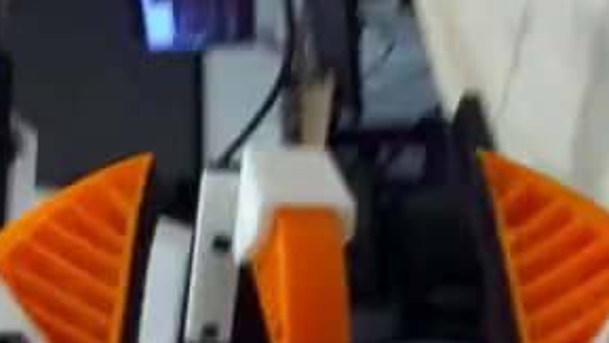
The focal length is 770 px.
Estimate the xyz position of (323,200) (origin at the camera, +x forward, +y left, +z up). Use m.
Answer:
(0.248, -0.006, -0.009)

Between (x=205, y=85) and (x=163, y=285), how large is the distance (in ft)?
9.39

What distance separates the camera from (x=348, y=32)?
101.6 cm

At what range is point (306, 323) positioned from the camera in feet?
0.74

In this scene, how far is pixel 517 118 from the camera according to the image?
18.83 inches

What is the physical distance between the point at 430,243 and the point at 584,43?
169 mm

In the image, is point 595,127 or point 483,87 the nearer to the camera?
point 595,127

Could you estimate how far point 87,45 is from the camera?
3.05 m

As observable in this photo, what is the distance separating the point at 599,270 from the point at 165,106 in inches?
113.79

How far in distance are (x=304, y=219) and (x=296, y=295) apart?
2.5cm

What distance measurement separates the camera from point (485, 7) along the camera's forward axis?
20.82 inches

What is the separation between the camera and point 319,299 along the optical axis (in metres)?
0.23

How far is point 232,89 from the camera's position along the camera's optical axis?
315.7 centimetres

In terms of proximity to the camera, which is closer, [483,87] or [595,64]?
[595,64]

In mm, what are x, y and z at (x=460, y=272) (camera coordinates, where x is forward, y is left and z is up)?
(495, -100, -64)

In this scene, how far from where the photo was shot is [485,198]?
0.19 m

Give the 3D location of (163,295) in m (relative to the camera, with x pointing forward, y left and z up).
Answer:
(0.338, 0.062, -0.054)

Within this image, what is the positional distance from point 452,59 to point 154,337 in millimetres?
363

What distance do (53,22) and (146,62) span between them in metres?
0.42

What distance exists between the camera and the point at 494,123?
1.712 ft
